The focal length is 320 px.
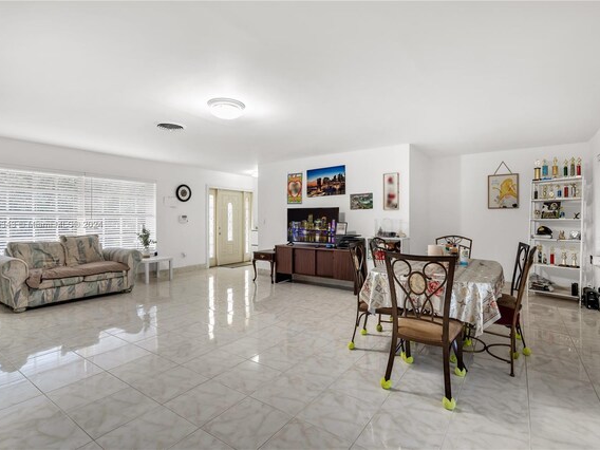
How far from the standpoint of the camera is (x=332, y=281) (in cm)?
599

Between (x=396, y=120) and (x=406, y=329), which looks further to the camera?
(x=396, y=120)

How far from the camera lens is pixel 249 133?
4.58 metres

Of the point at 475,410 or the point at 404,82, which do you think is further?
the point at 404,82

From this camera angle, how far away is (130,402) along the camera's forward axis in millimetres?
2088

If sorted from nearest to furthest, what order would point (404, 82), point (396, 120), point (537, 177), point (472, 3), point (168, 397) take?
point (472, 3) < point (168, 397) < point (404, 82) < point (396, 120) < point (537, 177)

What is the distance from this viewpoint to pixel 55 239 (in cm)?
544

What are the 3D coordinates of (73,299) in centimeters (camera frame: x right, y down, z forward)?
(-336, 110, 476)

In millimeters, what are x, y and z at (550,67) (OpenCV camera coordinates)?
(2039, -1283, 2537)

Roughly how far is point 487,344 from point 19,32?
4.47 meters

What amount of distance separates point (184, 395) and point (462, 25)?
3.05 meters

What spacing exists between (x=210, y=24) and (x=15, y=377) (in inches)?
116

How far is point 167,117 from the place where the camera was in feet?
12.7

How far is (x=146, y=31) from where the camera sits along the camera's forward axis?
212cm

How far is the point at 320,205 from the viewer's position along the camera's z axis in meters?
6.19

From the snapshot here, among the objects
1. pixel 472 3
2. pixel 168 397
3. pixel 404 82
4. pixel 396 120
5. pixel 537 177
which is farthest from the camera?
pixel 537 177

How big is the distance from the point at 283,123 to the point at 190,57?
1731mm

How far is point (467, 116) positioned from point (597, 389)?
9.55 ft

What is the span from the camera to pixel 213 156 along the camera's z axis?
6244 mm

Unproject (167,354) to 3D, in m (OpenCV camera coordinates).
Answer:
(-1.17, 1.15, 2.83)

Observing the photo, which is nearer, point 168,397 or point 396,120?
point 168,397

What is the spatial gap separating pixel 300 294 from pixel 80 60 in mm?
3936

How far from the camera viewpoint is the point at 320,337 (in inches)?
126
